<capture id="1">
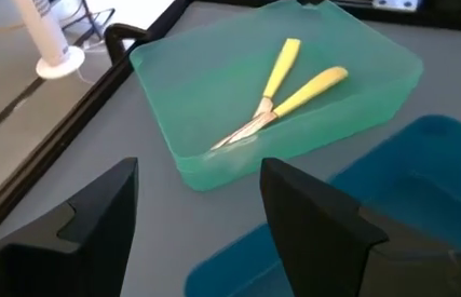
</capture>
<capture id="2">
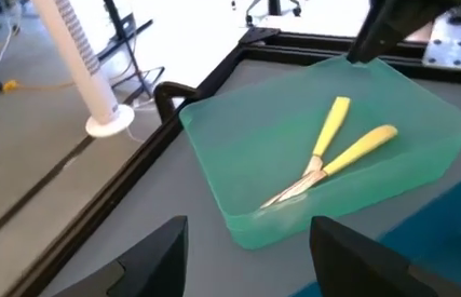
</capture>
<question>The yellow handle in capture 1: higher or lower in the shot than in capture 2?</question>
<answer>Higher.</answer>
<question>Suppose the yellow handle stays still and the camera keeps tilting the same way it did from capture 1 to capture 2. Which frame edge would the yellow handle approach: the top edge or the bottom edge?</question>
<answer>The bottom edge.</answer>
